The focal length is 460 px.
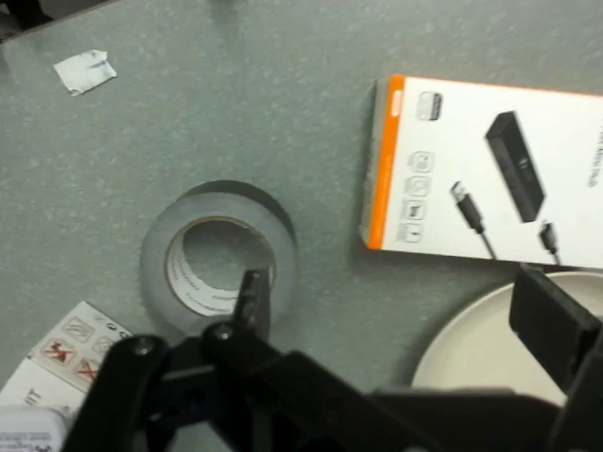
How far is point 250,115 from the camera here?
0.36 m

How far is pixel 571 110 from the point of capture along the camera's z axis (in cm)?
32.0

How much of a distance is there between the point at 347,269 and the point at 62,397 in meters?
0.23

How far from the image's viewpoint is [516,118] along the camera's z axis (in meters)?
0.32

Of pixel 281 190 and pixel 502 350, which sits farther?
pixel 502 350

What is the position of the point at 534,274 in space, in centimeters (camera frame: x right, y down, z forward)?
(7.5, 1.6, 14.9)

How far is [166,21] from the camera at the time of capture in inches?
13.54

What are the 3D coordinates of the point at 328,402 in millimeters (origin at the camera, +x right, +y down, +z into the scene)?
(5, 32, 85)

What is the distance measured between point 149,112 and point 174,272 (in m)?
0.13

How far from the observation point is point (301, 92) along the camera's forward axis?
1.175ft

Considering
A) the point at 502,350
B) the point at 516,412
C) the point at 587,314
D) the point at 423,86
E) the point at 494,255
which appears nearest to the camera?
the point at 516,412

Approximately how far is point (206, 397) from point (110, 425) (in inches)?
1.30

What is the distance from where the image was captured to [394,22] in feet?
1.14

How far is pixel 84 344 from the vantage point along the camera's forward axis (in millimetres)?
354

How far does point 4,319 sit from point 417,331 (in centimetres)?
36.3

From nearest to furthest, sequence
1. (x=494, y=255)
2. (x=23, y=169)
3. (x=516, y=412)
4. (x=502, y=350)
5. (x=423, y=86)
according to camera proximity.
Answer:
(x=516, y=412) → (x=423, y=86) → (x=494, y=255) → (x=23, y=169) → (x=502, y=350)

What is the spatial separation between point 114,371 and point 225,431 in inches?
1.24

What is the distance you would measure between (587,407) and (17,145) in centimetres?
40.6

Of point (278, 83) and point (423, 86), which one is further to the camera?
point (278, 83)

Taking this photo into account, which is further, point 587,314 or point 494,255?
point 494,255

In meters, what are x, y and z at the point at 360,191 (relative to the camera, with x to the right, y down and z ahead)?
(0.049, -0.029, 0.378)

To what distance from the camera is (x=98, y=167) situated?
370mm

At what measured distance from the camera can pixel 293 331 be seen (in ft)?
1.34
